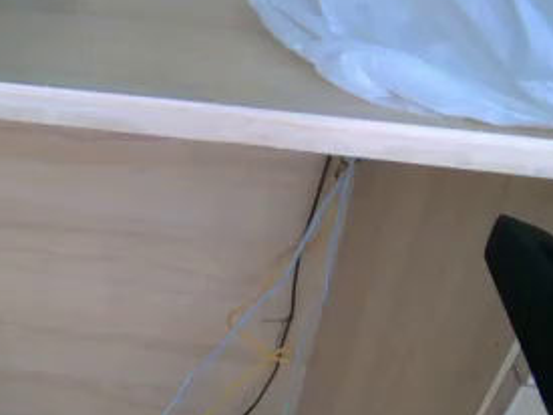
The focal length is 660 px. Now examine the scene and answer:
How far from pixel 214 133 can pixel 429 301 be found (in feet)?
0.992

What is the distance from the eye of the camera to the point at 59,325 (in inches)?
37.40

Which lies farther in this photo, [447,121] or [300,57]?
[300,57]

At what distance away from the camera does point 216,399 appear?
3.317 feet

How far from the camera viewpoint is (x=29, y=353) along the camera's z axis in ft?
3.219

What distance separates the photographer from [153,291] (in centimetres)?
91.4

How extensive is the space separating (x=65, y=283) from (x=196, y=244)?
206 mm

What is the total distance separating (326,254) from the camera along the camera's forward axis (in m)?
0.865

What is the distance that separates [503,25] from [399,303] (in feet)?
1.152

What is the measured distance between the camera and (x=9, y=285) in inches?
35.74

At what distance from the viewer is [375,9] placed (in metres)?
0.312

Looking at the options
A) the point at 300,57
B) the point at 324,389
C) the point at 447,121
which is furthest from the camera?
the point at 324,389

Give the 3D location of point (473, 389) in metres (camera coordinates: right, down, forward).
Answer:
(0.124, 0.118, 0.431)

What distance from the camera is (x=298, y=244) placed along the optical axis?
0.860m

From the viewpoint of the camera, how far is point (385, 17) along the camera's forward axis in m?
0.309

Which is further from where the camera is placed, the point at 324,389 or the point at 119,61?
the point at 324,389

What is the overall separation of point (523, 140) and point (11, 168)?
68.5 cm

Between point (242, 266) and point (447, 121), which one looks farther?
point (242, 266)

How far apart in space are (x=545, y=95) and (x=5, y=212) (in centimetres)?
73.4

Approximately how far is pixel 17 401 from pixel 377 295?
0.697 metres

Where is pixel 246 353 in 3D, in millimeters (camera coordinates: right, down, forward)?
(-49, 219, 959)

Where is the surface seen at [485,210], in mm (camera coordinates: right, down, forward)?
(132, 4, 446)

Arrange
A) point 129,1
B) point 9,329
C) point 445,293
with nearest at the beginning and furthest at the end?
1. point 129,1
2. point 445,293
3. point 9,329
